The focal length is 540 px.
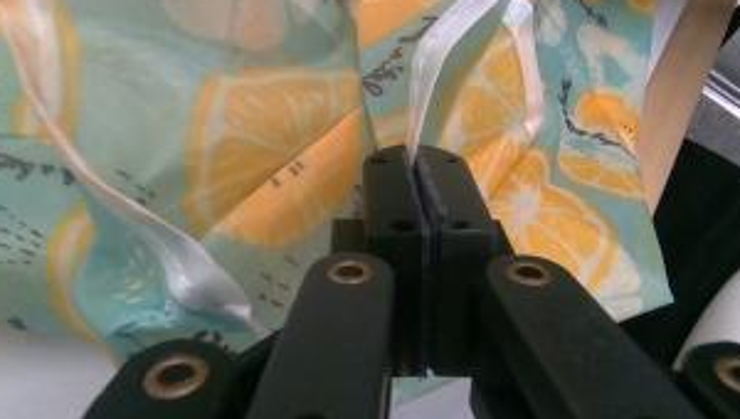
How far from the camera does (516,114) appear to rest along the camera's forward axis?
0.17 meters

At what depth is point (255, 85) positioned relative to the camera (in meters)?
0.16

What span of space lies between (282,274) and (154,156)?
4.4 cm

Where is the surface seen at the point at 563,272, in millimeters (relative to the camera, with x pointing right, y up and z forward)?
(29, -9, 79)

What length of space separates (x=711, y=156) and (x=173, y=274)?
389 millimetres

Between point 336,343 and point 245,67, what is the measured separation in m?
0.12

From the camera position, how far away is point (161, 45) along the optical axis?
15.0 centimetres

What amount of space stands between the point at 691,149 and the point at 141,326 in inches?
15.09

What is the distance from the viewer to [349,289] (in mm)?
76

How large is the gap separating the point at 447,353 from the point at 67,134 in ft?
0.33

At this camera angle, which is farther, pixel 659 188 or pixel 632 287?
pixel 659 188

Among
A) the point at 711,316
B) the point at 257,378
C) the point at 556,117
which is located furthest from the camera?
the point at 711,316

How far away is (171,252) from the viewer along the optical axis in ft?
0.38

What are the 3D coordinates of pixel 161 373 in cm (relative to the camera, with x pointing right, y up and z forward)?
(-2.4, -1.9, 6.2)

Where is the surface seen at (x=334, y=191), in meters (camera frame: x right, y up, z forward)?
(-0.010, 0.005, 0.147)

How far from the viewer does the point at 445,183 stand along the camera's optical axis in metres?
0.10

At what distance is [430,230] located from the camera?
9.3 centimetres

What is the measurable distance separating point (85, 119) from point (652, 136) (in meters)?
0.22

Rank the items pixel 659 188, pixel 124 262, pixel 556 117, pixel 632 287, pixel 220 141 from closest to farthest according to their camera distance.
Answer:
pixel 124 262 < pixel 220 141 < pixel 632 287 < pixel 556 117 < pixel 659 188

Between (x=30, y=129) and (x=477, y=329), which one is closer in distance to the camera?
(x=477, y=329)

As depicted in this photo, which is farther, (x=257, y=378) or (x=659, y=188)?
(x=659, y=188)

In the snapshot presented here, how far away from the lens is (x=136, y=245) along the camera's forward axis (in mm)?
119

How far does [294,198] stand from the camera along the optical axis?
0.14 metres
